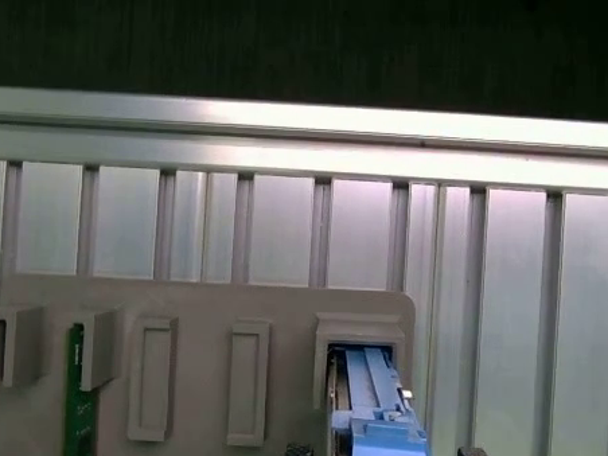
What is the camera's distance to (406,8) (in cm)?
107.9

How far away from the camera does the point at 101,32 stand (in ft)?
3.710

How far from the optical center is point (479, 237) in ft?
0.871

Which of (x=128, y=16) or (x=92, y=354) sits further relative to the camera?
(x=128, y=16)

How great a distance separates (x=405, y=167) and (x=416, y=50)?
35.22 inches

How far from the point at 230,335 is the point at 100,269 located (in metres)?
0.075

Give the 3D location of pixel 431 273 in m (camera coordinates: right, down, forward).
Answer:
(0.065, 0.023, 0.266)

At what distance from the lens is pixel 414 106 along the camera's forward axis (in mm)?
1080

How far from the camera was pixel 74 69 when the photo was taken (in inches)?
44.69

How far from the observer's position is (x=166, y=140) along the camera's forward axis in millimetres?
276

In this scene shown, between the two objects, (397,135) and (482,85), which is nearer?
(397,135)

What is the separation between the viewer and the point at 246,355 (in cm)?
25.6

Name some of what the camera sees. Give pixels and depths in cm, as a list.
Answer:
- green memory module [80,441]: 25.3 cm

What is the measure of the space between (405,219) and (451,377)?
0.275 ft

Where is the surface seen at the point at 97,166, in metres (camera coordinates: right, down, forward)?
(-0.104, -0.031, 0.279)

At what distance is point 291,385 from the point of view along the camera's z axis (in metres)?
0.261

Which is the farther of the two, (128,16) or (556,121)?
(128,16)

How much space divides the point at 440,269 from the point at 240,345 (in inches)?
4.17
